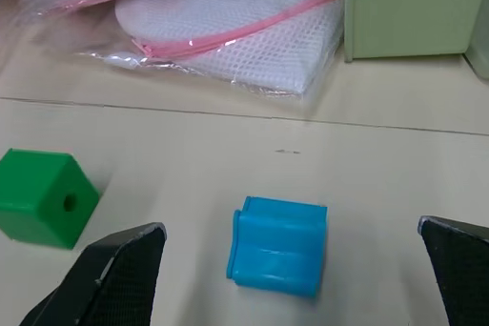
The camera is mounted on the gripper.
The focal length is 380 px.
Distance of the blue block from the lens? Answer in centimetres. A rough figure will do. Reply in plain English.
Around 13 cm.
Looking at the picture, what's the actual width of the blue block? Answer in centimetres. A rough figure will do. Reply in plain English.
Something like 3 cm.
